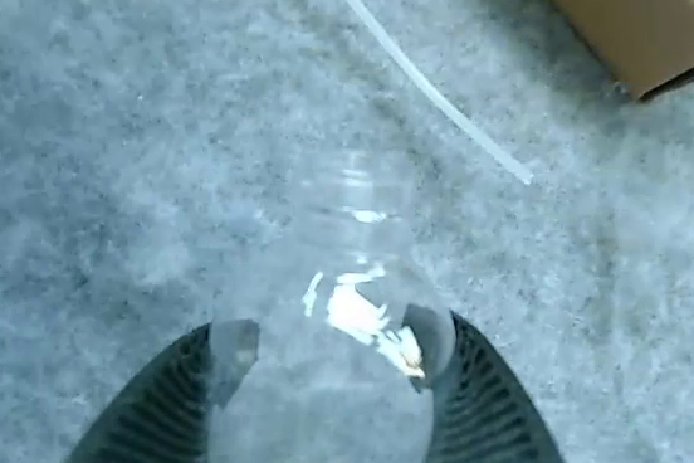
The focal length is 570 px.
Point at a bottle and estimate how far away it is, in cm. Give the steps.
Location: (331, 349)
Edge pixels: (210, 332), (454, 335)
Apparent size = √((454 - 210)² + (335 - 332)²) = 244 px
Actual size ≈ 4.8 cm
Depth = focal length · actual size / apparent size = 570 · 4.8 / 244 = 11.2 cm
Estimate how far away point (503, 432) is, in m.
0.090
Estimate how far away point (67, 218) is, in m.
0.142
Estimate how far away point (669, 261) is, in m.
0.174
